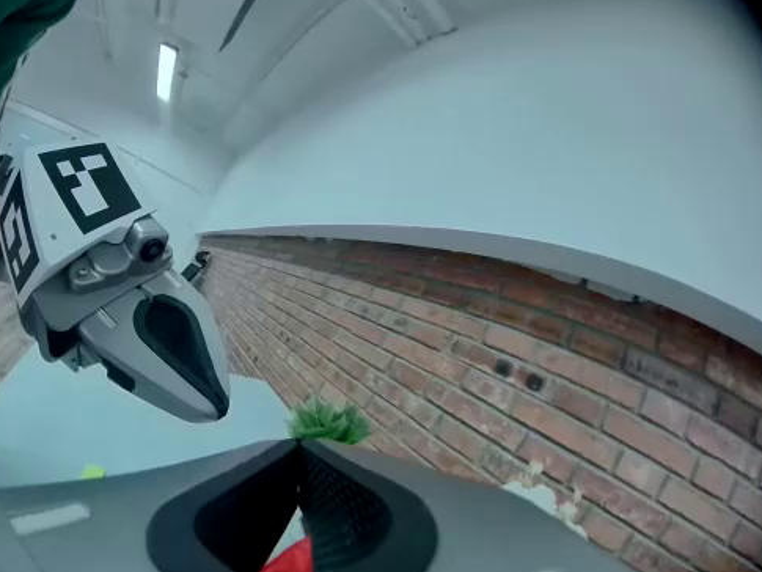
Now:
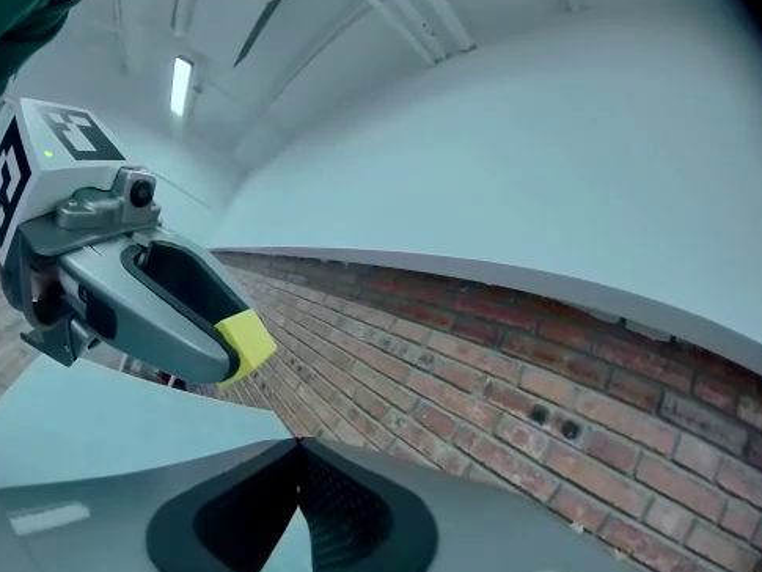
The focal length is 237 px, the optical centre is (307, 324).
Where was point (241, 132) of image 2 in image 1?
[229, 116]
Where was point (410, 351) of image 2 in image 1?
[386, 316]
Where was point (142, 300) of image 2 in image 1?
moved
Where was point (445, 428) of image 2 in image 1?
[417, 383]
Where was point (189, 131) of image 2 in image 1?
[176, 116]
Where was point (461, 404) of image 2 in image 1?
[431, 361]
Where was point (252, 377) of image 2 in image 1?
[244, 353]
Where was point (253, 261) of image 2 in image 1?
[243, 242]
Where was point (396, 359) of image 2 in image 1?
[374, 324]
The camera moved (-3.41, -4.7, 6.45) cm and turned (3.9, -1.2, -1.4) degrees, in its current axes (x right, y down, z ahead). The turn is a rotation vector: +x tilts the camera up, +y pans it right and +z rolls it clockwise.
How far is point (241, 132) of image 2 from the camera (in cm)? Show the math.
Same point in image 1: (229, 116)
Lens distortion: too large to triangulate
Depth by eye ≈ 304.3 cm
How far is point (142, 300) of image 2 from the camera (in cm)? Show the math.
Same point in image 1: it moved, so can't triangulate
Depth by eye ≈ 9.7 cm
